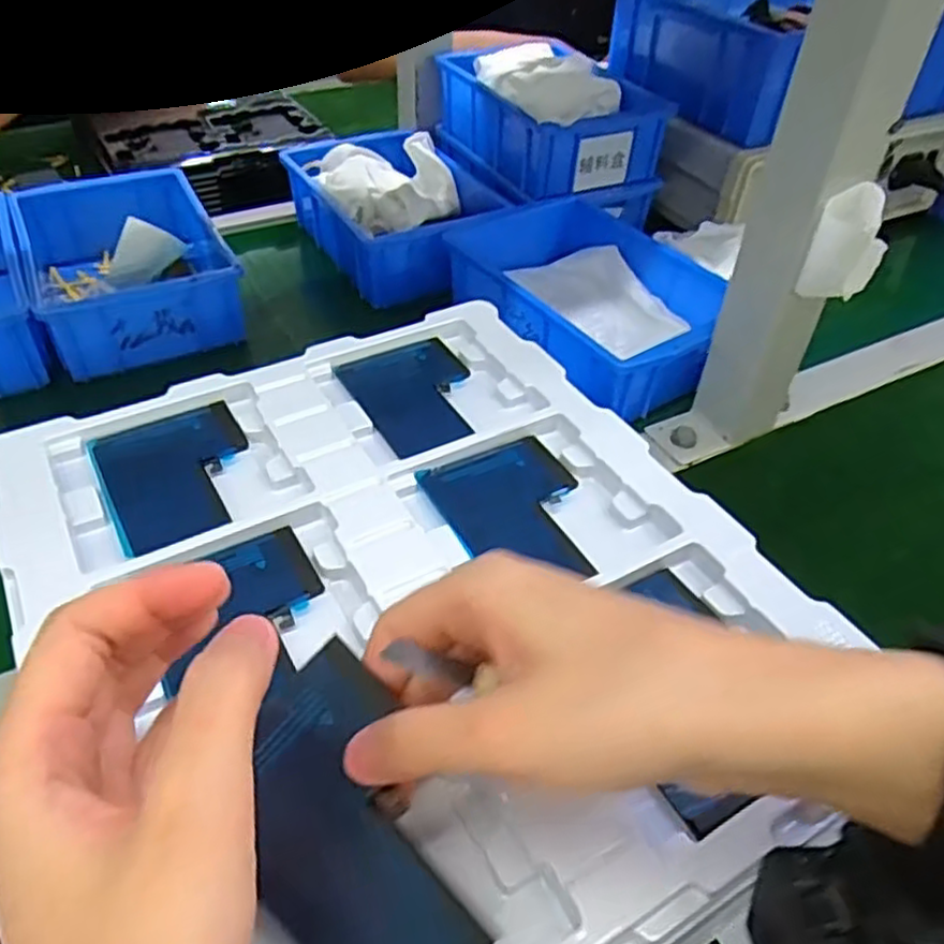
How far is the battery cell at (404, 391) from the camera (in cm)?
41.0
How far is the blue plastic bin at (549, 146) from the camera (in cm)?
68.5
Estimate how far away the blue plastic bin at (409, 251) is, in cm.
66.3
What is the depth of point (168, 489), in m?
0.360
